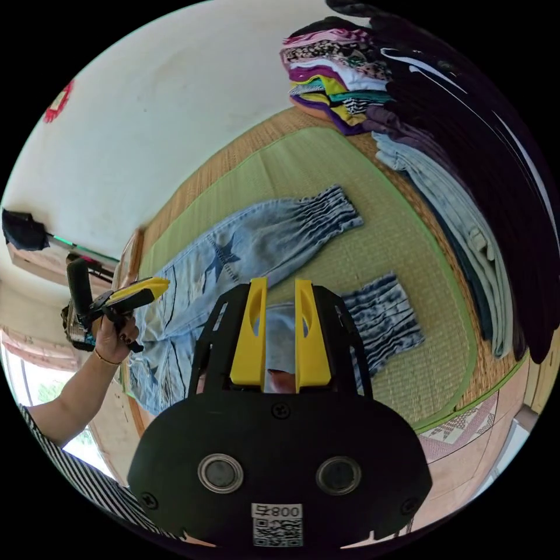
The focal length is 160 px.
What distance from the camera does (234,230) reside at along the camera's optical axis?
31.0 cm

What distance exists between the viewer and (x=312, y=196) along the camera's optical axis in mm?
252

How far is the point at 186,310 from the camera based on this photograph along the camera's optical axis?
326 mm

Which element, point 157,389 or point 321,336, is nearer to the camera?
point 321,336

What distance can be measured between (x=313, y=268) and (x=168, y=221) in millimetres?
623

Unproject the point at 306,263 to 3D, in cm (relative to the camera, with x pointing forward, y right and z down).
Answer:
(23.1, 3.5, -2.9)

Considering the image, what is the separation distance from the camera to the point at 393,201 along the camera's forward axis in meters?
0.190

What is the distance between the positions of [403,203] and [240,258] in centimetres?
28.0

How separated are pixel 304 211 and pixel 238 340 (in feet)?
0.769

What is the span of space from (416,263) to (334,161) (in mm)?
237

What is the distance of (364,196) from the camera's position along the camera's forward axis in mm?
212

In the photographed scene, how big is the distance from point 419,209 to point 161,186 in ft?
2.918

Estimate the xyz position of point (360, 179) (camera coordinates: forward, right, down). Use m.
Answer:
(0.221, 0.130, -0.171)

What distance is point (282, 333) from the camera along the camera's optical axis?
0.695ft

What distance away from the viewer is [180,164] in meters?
0.487

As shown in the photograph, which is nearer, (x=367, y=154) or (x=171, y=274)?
(x=367, y=154)

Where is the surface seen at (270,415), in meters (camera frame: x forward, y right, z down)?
(0.043, -0.004, 0.042)

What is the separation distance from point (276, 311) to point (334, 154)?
0.318 m

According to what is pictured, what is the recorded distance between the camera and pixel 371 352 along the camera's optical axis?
156 mm

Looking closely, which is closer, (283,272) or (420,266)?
(420,266)

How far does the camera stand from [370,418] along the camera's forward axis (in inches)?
1.57

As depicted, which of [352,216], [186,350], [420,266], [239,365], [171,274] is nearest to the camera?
[239,365]

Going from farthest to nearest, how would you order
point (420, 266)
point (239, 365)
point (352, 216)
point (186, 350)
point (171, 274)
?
1. point (171, 274)
2. point (186, 350)
3. point (352, 216)
4. point (420, 266)
5. point (239, 365)
